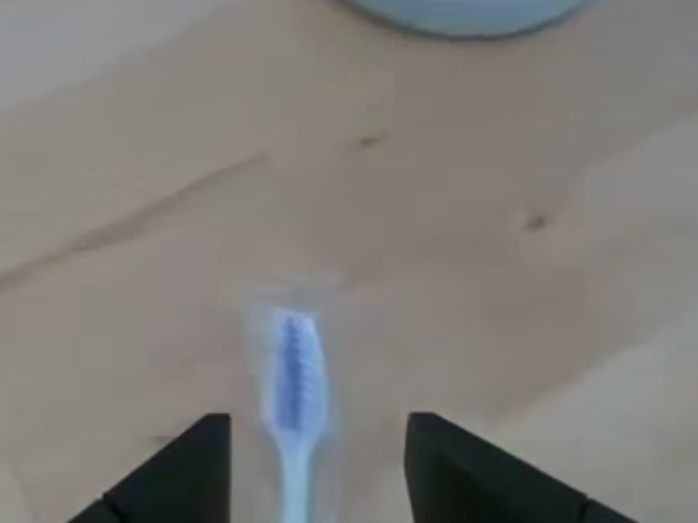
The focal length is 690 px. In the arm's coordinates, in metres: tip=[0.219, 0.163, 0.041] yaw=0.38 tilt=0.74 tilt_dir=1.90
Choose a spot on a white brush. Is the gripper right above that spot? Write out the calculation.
White brush: pixel (289, 437)
Spot straight below the gripper: (288, 482)
Gap right in the image ≈ 0.000 m
Gap up in the image ≈ 0.010 m
Image right, in the arm's axes = (cos(yaw), sin(yaw)) = (cos(0.38), sin(0.38)) = (0.929, 0.371)
Image up, in the arm's axes = (-sin(yaw), cos(yaw)) = (-0.371, 0.929)
Move = gap right × image right + gap up × image up = 0.000 × (0.929, 0.371) + 0.010 × (-0.371, 0.929) = (-0.004, 0.009) m
Goal = tip + move = (0.219, 0.163) + (-0.004, 0.009) = (0.215, 0.172) m
Length of the move = √((-0.004)² + 0.009²) = 0.010 m
Lined up (within 0.02 m)? 0.010 < 0.02, so yes
